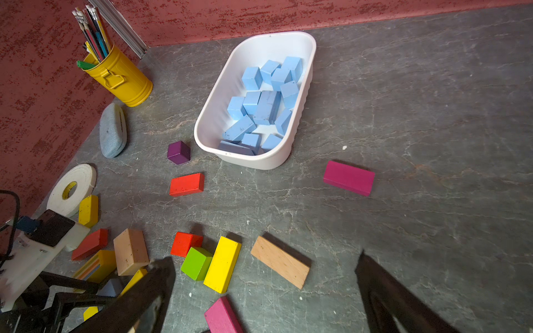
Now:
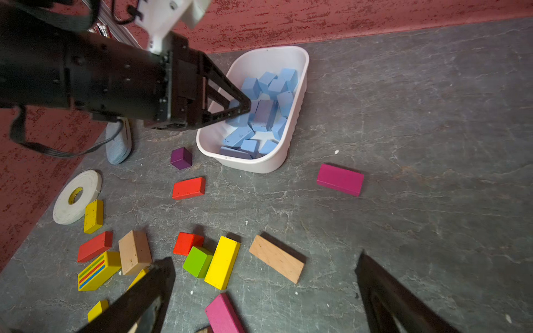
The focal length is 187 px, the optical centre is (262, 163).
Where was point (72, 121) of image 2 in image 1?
[64, 112]
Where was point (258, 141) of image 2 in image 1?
[260, 134]
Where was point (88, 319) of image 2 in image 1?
[84, 319]
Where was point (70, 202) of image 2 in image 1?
[64, 197]
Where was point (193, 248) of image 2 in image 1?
[191, 249]
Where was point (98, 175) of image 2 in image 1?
[93, 169]
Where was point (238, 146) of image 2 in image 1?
[239, 141]
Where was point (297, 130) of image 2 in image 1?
[301, 124]
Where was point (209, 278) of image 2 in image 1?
[208, 280]
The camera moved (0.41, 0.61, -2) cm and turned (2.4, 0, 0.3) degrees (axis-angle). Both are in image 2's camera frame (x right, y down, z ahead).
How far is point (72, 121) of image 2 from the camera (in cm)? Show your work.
In image 1: (64, 112)
Lens distortion: small
Without the rotation = (64, 112) rotated by (-2.4, 0, -0.3) degrees = (66, 121)
Parallax in x = 66 - 72 = -6 px, too small to triangulate
Depth ≈ 55.8 cm
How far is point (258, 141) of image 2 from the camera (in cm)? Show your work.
In image 1: (260, 134)
Lens distortion: small
Without the rotation = (260, 134) rotated by (-2.4, 0, -0.3) degrees = (260, 142)
Parallax in x = 260 - 258 = 2 px, too small to triangulate
Depth ≈ 36.4 cm
